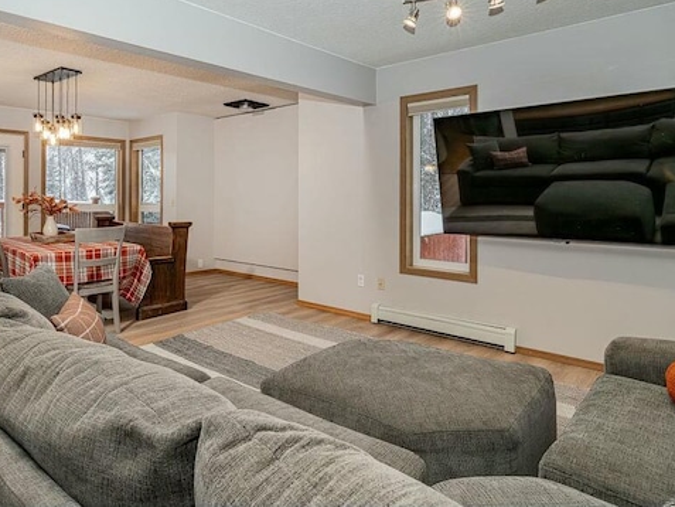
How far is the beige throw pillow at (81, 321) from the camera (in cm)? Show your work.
Endpoints: (62, 306), (104, 342)
Actual span ≈ 21.1 cm
Span in pixels = √((104 − 62)² + (342 − 306)²) = 55 px
Focal length ≈ 460 px
Depth = focal length × actual span ÷ span in pixels = 460 × 21.1 ÷ 55 = 176.5 cm
